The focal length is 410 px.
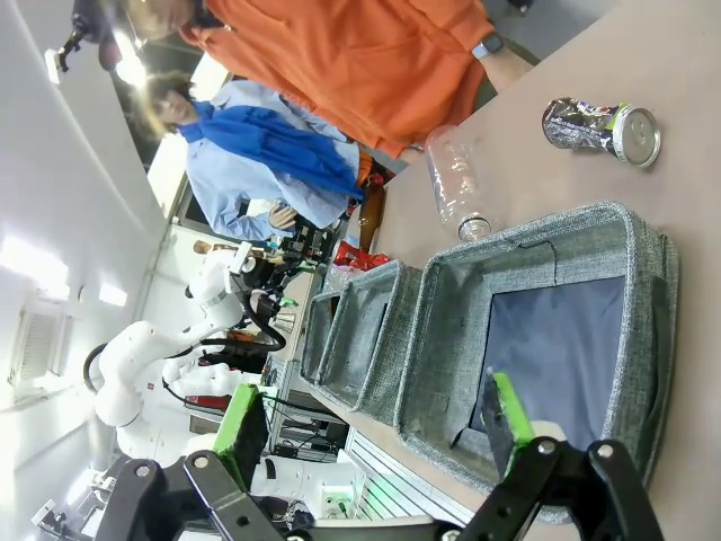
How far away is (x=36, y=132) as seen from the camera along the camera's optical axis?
1.823m

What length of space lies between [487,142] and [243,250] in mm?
605

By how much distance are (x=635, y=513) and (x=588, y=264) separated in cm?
31.4

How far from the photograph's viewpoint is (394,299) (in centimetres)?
53.4

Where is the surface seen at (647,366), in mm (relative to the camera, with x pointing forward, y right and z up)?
(230, 197, -61)

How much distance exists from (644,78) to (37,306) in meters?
3.278

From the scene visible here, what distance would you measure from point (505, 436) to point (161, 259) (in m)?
5.955

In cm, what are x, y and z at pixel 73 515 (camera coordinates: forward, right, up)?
(293.5, -294.4, -242.7)

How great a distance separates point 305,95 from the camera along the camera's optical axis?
2.601ft

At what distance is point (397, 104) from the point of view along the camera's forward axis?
75.1 centimetres

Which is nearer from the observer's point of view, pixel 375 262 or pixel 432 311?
pixel 432 311

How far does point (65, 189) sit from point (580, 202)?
3163 millimetres

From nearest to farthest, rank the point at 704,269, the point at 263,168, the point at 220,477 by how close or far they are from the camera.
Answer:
the point at 220,477 → the point at 704,269 → the point at 263,168

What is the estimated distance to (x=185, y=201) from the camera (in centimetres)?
542.1

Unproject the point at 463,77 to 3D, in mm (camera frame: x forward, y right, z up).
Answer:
(712, 198, 390)

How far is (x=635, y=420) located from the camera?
222 millimetres

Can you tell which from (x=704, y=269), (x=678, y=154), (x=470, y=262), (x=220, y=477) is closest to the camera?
(x=220, y=477)

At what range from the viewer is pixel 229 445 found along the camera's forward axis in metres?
0.103

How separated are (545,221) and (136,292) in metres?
5.296

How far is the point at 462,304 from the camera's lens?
49.8 centimetres

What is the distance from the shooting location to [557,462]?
0.299ft

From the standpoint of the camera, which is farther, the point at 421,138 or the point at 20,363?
the point at 20,363

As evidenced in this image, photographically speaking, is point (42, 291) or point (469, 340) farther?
point (42, 291)
